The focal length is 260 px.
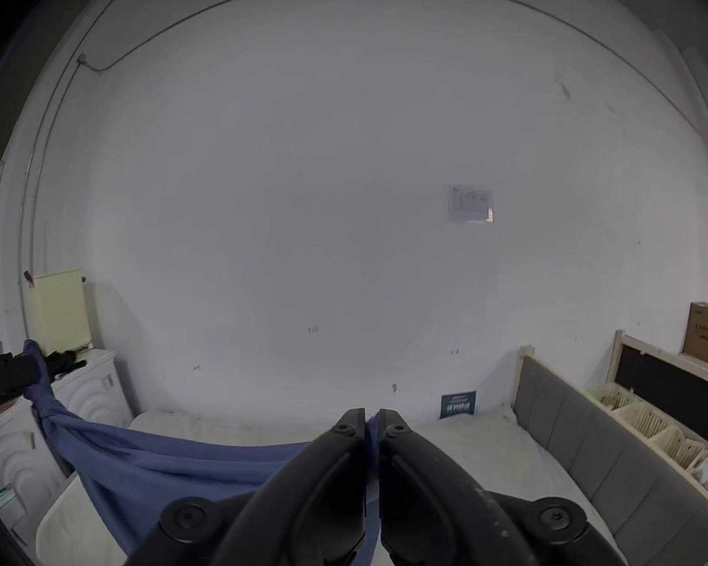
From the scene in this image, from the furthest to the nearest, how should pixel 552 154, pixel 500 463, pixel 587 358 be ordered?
pixel 587 358
pixel 552 154
pixel 500 463

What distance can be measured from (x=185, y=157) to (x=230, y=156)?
0.282 m

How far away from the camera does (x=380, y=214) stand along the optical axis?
98.1cm

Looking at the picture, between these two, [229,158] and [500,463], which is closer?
[500,463]

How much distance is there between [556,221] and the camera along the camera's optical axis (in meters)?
0.937

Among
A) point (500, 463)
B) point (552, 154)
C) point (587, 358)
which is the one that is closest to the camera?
point (500, 463)

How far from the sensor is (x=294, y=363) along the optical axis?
105.4cm

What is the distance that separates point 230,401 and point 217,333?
13.90 inches

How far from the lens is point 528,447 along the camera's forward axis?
678mm

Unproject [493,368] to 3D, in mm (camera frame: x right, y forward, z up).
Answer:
(642, 1018, -392)

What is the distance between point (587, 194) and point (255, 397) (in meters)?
1.971

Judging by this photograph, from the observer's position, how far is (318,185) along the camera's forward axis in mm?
979

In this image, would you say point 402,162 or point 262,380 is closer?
point 402,162

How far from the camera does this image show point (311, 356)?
1048mm

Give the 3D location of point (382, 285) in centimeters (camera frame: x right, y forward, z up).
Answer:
(11.2, 100.8, -0.8)

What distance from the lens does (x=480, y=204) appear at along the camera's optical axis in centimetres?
95.5

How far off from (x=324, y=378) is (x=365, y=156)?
94.7cm

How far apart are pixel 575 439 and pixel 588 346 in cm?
80.4

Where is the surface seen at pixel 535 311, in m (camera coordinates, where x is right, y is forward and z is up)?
(0.846, 0.984, -0.119)

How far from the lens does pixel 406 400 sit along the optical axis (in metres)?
1.050

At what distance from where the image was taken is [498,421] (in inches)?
35.50

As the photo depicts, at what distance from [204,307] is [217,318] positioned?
8.8cm
